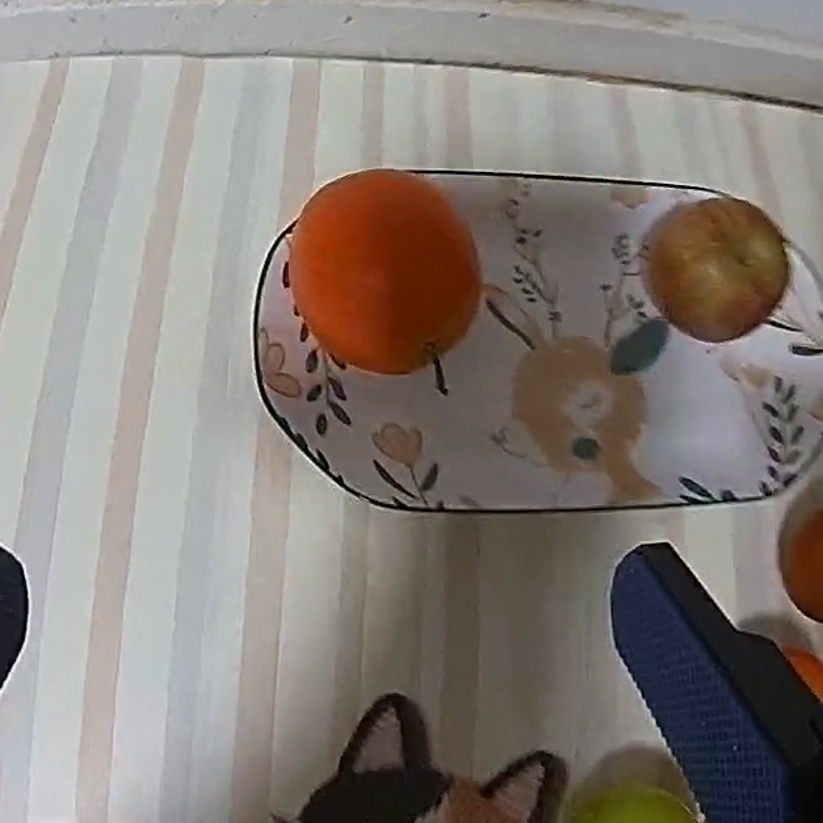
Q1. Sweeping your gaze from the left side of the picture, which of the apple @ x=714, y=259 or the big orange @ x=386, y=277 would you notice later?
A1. The apple.

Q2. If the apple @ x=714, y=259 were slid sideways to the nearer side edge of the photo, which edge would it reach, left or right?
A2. Right.

